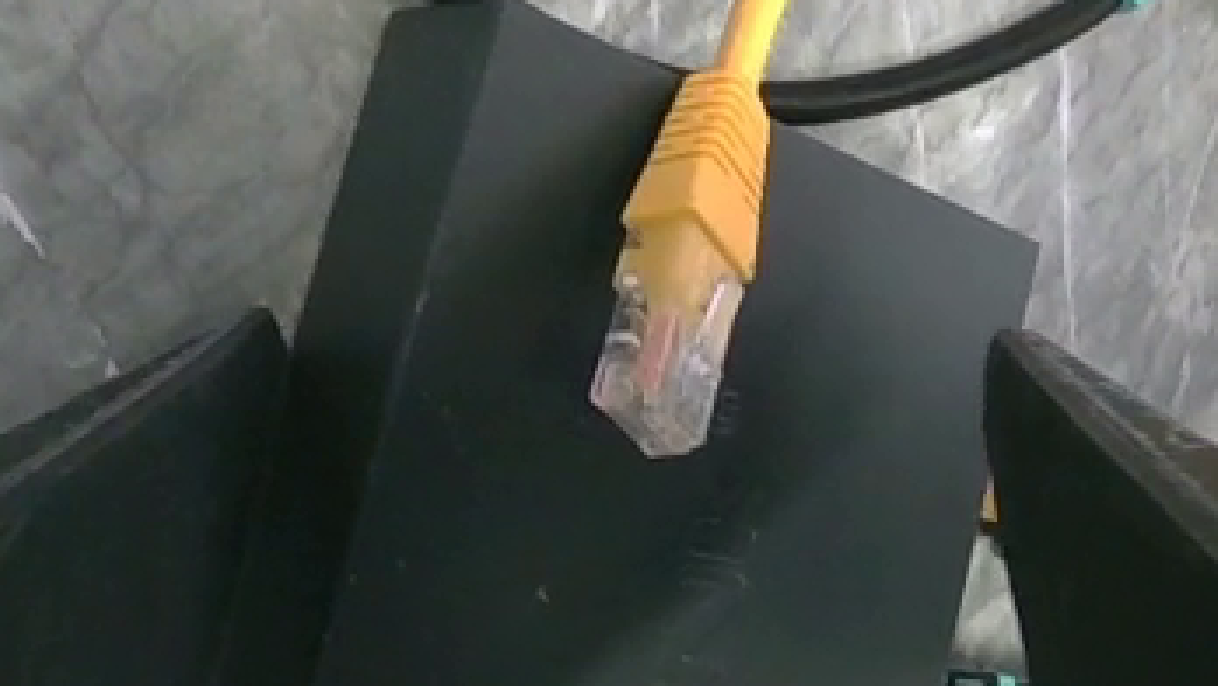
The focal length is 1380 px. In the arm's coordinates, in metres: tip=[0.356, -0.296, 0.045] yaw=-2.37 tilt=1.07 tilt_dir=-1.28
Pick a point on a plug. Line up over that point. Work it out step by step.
Plug: pixel (698, 201)
Where the gripper would land: (626, 356)
Offset right in the image: about -0.001 m
Offset up in the image: about 0.016 m
Image right, in the arm's axes = (cos(yaw), sin(yaw)) = (cos(-2.37), sin(-2.37)) = (-0.717, -0.697)
Image up, in the arm's axes = (-sin(yaw), cos(yaw)) = (0.697, -0.717)
Move = offset right * image right + offset up * image up = -0.001 * (-0.717, -0.697) + 0.016 * (0.697, -0.717) = (0.012, -0.011) m
Goal = tip + move = (0.356, -0.296) + (0.012, -0.011) = (0.368, -0.307) m
Distance to move = sqrt(0.012^2 + (-0.011)^2) = 0.016 m
Lined up already (within 0.02 m)? 0.016 < 0.02, so yes
